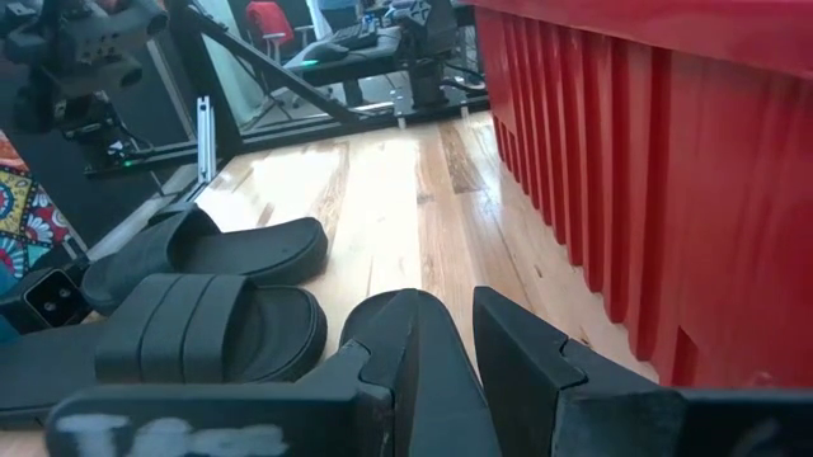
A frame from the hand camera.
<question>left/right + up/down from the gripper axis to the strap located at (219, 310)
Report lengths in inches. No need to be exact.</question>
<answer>It's 5 inches to the left and 4 inches down in the gripper's frame.</answer>
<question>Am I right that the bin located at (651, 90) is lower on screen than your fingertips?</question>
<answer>No.</answer>
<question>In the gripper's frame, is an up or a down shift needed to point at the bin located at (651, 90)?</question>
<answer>To aim directly at the bin located at (651, 90), the end effector must shift, in its own frame, up.</answer>
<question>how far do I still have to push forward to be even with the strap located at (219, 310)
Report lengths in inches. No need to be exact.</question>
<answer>6 inches.</answer>
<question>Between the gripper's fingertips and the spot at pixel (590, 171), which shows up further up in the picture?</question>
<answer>The spot at pixel (590, 171) is further up in the picture.</answer>
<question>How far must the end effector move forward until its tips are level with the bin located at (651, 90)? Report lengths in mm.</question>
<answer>65 millimetres ahead.</answer>
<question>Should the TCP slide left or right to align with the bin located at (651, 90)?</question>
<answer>Hmm, right.</answer>
